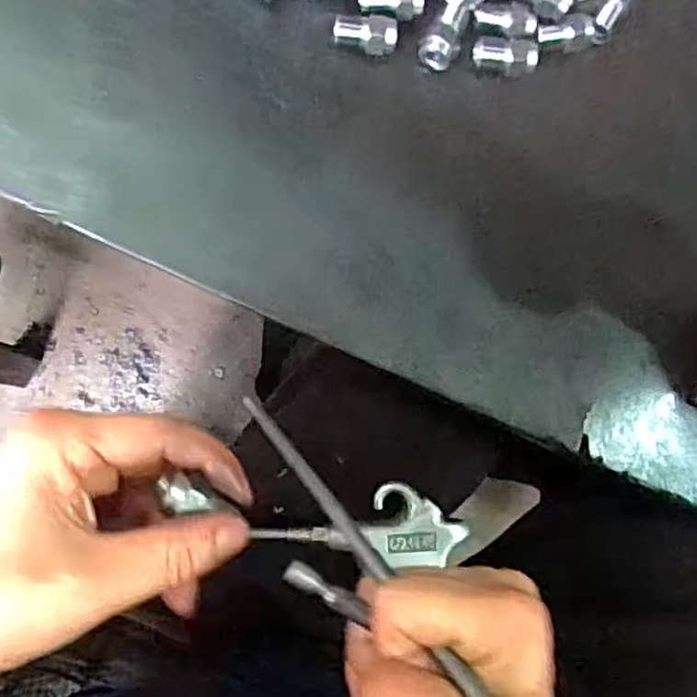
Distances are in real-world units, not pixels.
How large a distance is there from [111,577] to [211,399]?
26.81 inches

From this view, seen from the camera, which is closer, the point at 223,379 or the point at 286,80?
the point at 286,80

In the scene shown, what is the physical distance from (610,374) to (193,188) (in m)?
0.21

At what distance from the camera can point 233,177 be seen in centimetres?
32.4

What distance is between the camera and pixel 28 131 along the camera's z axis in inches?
12.24

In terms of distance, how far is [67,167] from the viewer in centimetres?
31.1

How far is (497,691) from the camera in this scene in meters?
0.21

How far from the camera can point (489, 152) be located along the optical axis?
33.3 centimetres

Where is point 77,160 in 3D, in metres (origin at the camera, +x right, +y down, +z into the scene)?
(-0.122, -0.085, 0.311)

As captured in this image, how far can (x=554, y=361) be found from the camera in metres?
0.33

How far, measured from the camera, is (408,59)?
1.083 feet

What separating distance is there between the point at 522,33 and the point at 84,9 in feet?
0.67

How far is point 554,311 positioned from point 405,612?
16.9cm

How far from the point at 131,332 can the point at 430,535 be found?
0.60 meters

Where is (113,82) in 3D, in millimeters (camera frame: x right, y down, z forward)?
(-108, -122, 317)

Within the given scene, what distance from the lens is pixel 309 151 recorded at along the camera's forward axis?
1.075 ft

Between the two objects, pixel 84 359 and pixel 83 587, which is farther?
pixel 84 359

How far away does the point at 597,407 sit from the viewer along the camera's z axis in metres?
0.33

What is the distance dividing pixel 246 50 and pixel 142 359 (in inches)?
23.78

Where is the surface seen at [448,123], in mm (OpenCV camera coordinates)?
(48, -109, 333)

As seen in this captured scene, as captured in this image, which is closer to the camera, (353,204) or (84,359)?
(353,204)

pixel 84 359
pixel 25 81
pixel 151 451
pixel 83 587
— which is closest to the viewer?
pixel 83 587

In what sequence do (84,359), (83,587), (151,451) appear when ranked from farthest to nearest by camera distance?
1. (84,359)
2. (151,451)
3. (83,587)
